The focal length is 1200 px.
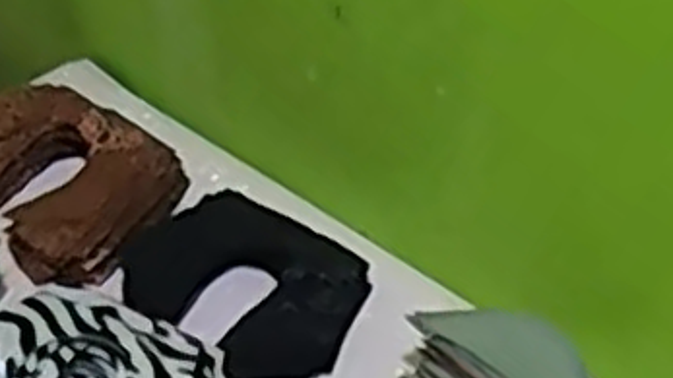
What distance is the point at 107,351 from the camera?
73.0 cm

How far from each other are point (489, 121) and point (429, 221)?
0.338 ft

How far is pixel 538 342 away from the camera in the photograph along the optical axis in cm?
68.9

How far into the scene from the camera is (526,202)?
2.421 feet

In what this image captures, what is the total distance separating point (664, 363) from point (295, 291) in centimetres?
23.1

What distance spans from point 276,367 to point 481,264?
149 mm

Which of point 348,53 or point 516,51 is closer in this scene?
point 516,51

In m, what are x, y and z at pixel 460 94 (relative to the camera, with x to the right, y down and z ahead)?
(0.077, -0.059, 0.737)

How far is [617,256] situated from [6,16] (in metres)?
0.629

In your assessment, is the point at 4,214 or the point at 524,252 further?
the point at 4,214

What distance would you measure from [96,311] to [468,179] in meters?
0.247

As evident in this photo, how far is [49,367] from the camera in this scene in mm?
719

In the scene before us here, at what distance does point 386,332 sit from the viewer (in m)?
0.783

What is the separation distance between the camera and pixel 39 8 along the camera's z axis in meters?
1.048

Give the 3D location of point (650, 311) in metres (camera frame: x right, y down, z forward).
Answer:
(0.185, 0.072, 0.701)

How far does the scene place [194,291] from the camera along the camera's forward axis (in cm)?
81.1

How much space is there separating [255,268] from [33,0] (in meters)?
0.378

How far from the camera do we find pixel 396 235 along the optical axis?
32.96 inches

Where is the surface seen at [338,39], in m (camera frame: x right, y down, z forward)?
(0.001, -0.098, 0.787)

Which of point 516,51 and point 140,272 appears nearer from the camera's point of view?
point 516,51

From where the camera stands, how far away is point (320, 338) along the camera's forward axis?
76.5 centimetres
